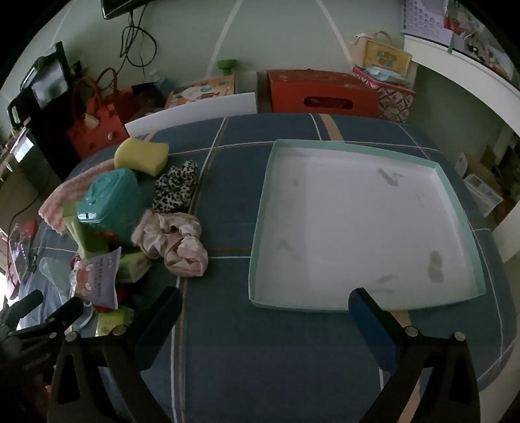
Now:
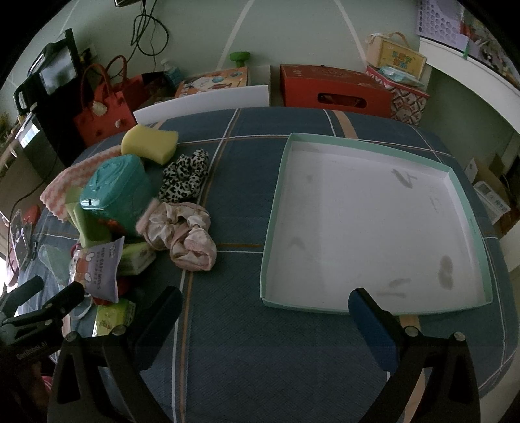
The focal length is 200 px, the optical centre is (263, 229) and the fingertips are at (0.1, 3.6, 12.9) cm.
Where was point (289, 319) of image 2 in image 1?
[278, 319]
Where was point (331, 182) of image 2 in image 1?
[317, 185]
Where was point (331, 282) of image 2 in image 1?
[319, 281]
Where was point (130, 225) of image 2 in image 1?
[126, 236]
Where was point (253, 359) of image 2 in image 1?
[245, 358]
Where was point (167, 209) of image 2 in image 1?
[160, 219]
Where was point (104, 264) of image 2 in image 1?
[103, 273]
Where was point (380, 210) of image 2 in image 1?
[365, 209]
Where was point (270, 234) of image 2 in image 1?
[257, 238]
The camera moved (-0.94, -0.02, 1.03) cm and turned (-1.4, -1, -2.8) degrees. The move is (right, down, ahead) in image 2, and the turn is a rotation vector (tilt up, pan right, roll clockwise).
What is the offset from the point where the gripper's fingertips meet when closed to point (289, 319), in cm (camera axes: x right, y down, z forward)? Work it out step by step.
Match in image 1: (278, 319)
Lens distortion: too large to triangulate
Depth by eye ~ 16.4 cm
Right of the camera ~ 2.3 cm
Down from the camera ~ 8.0 cm
From the fingertips = (right, down, depth) - fingertips = (2.3, 8.0, 16.4) - (0.1, 3.6, 12.9) = (2.2, 4.4, 3.5) cm
Between the fingers? no
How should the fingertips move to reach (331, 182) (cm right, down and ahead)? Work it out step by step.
Match in image 1: (317, 185)
Lens distortion: small
Corrected for the turn = (317, 185) rotated by (1.4, 1, 2.8) degrees = (323, 182)
Parallax in x = 323 - 331 = -8 px, too small to triangulate
Depth by eye ~ 24.0 cm
Right of the camera ~ 8.7 cm
Down from the camera ~ -6.0 cm
From the fingertips = (right, down, depth) - fingertips = (8.7, -6.0, 24.0) - (0.1, 3.6, 12.9) = (8.6, -9.6, 11.1) cm
Between the fingers? no
